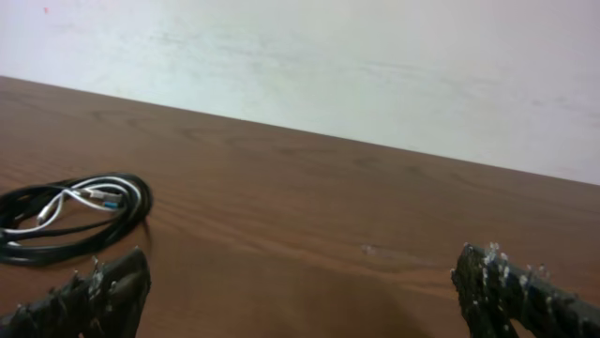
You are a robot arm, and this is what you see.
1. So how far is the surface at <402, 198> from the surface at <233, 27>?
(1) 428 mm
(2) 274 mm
1
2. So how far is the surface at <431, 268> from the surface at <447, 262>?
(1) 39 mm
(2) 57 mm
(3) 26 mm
3
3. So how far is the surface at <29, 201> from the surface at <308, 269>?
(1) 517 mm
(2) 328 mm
2
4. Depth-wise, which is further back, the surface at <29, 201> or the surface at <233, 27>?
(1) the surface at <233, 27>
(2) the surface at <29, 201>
1
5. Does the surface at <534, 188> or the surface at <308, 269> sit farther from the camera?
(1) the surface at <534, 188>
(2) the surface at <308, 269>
1
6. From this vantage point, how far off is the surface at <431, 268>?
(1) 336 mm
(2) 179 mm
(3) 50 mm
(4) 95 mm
1
